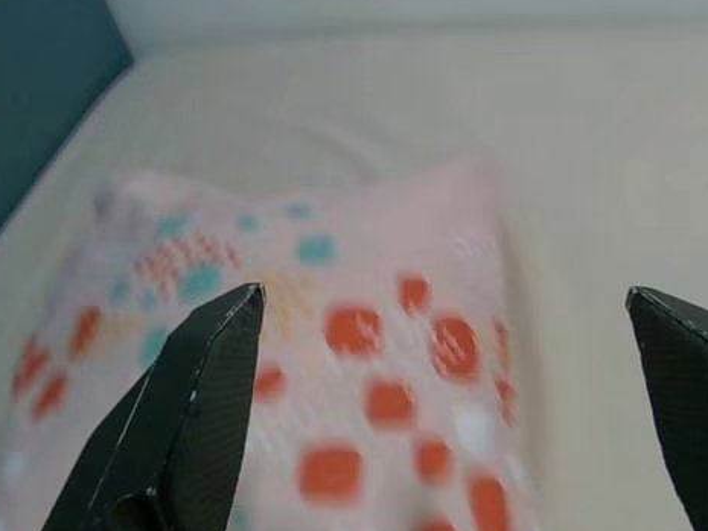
Say the depth of the spot at 344,332. (in cm)
Answer:
33.7 centimeters
Report the depth difference of the spot at 294,285 with respect to the spot at 69,507. (in cm)
Answer:
29.2 centimeters
What depth does the camera see the spot at 305,136 at in cm?
Answer:
75.9 centimeters
How far does the spot at 456,493 sit from the spot at 69,507 in cm?
Answer:
24.4 centimeters
The spot at 494,445 to the spot at 294,285, how far in cm?
Answer:
14.0 centimeters
